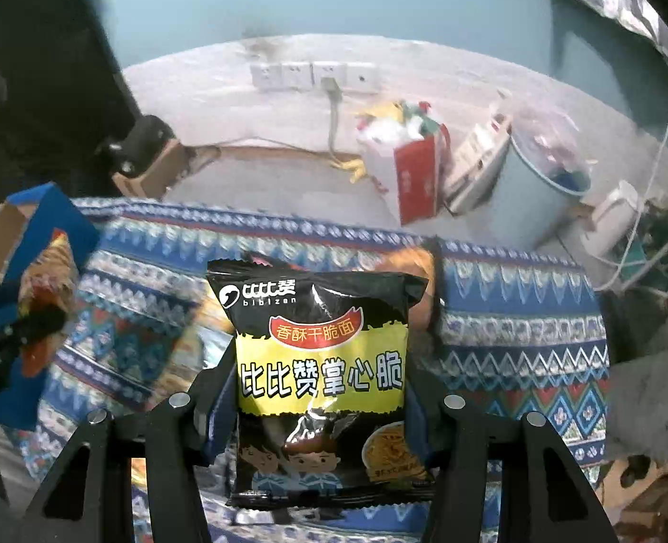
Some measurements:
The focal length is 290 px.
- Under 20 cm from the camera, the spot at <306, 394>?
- yep
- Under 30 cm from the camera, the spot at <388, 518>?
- yep
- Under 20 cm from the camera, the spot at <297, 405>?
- yep
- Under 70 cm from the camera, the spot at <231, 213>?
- yep
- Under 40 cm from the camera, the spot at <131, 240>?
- yep
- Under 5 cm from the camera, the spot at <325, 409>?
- nope
